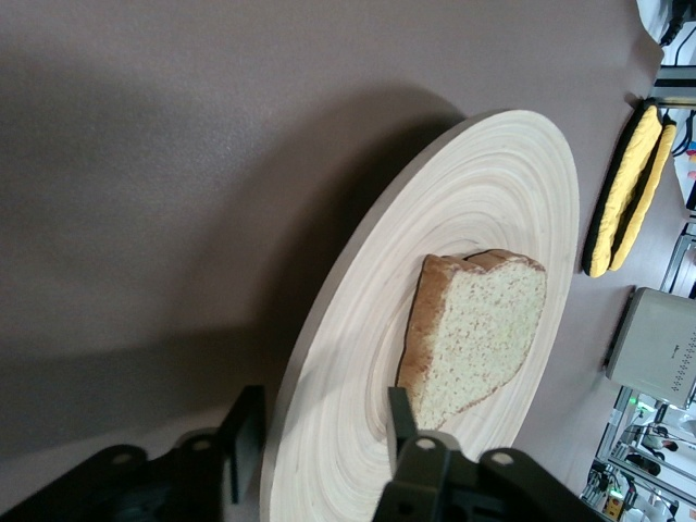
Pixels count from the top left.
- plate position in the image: 489,208
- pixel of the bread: 477,332
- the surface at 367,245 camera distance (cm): 15.3
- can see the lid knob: false
